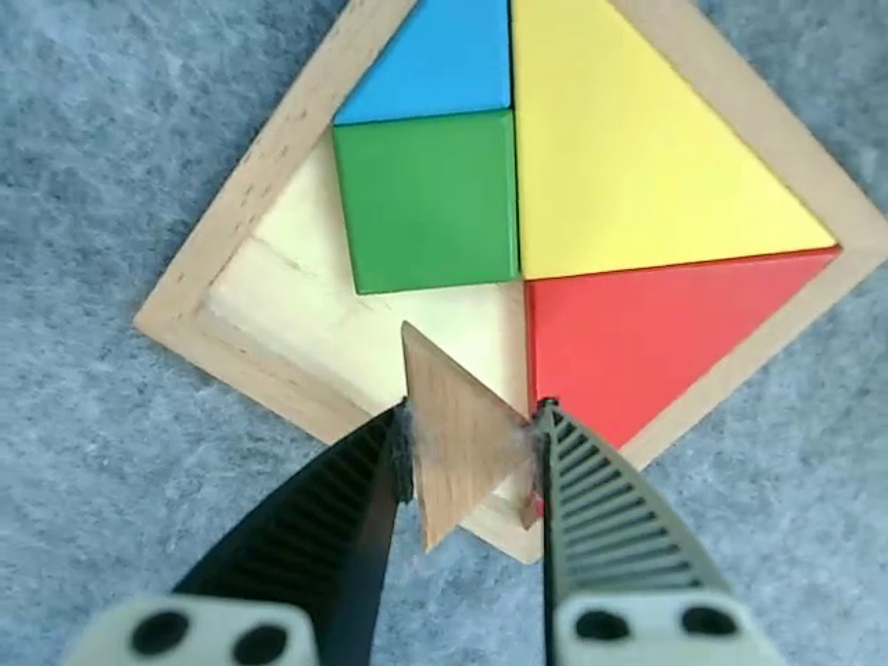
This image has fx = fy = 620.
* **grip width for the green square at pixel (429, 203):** 1.4 inches
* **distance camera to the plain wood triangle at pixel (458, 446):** 4.7 inches
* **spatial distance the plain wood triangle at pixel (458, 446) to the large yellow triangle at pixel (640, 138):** 2.8 inches
